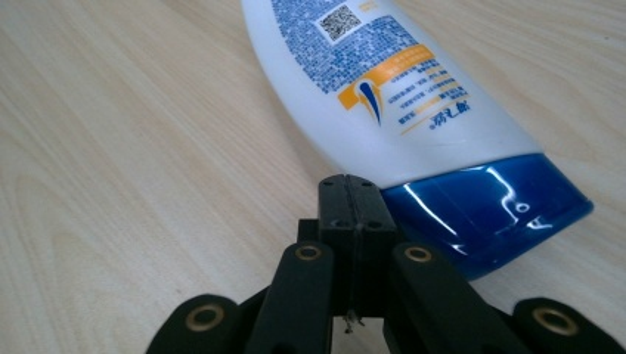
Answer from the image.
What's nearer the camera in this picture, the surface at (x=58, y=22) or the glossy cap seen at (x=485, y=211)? The glossy cap seen at (x=485, y=211).
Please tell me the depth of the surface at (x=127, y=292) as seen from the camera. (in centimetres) 12.4 centimetres.
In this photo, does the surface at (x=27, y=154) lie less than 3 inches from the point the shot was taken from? No.
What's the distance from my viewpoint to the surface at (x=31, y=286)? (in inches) 5.2 inches.
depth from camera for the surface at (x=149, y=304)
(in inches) 4.8 inches.
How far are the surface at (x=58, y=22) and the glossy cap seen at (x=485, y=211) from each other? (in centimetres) 26.3 centimetres.
